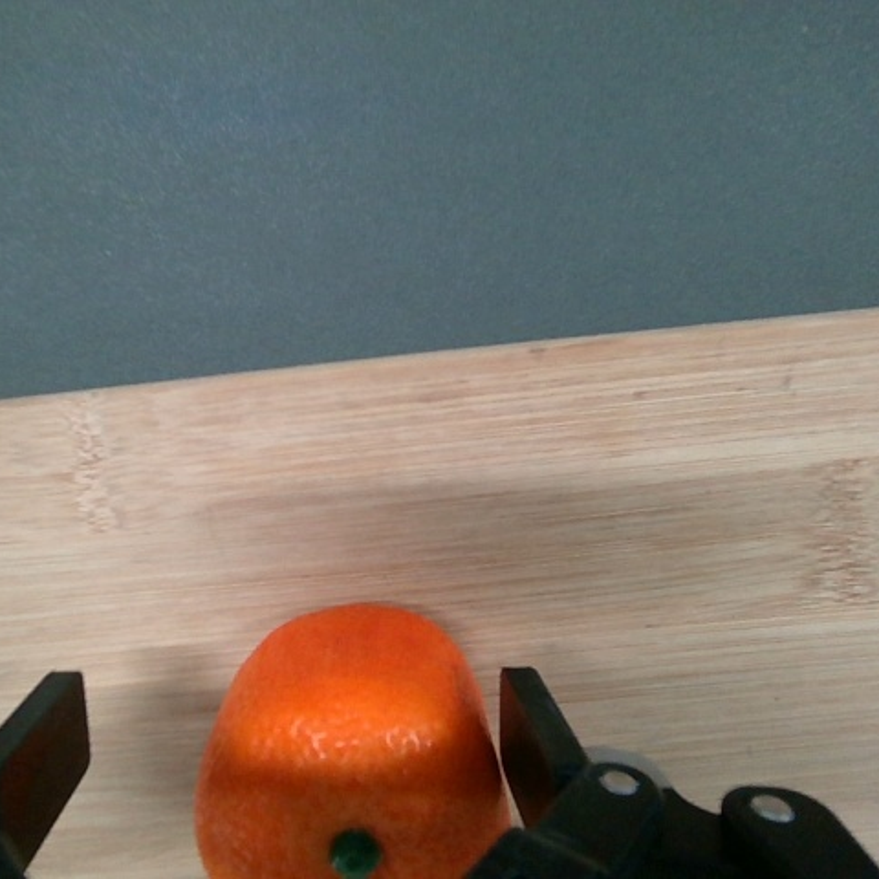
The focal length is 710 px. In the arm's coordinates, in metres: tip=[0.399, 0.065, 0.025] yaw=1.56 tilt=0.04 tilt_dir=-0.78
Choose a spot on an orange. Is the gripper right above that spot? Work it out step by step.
Orange: pixel (348, 768)
Going straight down, the gripper lands at: (296, 715)
Gap right in the image ≈ 0.013 m
Gap up in the image ≈ 0.008 m (measured in the arm's xy plane; from this camera angle, the point appears below the landing spot)
Image right, in the arm's axes = (cos(yaw), sin(yaw)) = (cos(1.56), sin(1.56)) = (0.011, 1.000)
Image up, in the arm's axes = (-sin(yaw), cos(yaw)) = (-1.000, 0.011)
Move = gap right * image right + gap up * image up = 0.013 * (0.011, 1.000) + 0.008 * (-1.000, 0.011) = (-0.008, 0.013) m
New position = tip + move = (0.399, 0.065) + (-0.008, 0.013) = (0.391, 0.078) m
Length of the move = sqrt((-0.008)^2 + 0.013^2) = 0.015 m
Lined up (within 0.02 m)? 0.015 < 0.02, so yes
